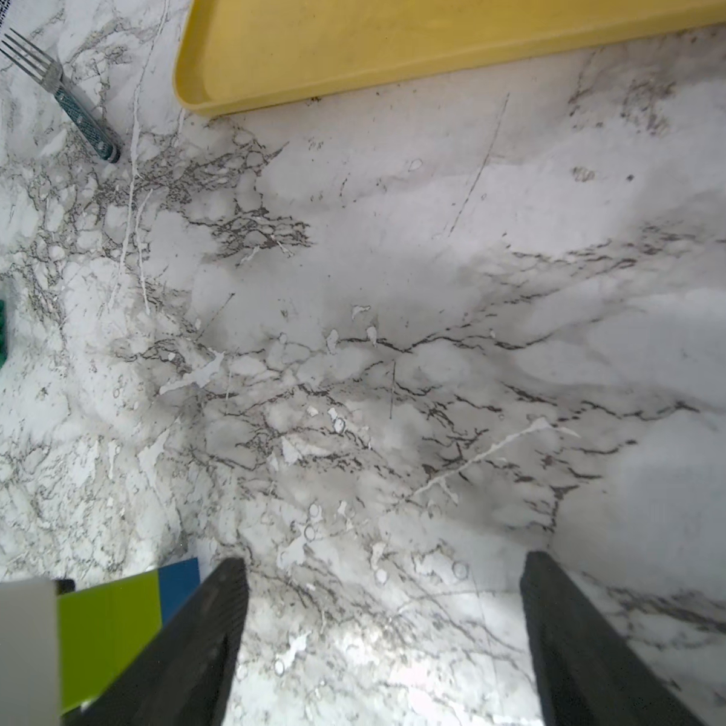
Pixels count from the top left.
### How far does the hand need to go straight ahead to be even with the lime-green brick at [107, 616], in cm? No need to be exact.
3 cm

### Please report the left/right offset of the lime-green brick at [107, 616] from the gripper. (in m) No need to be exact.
0.10 m left

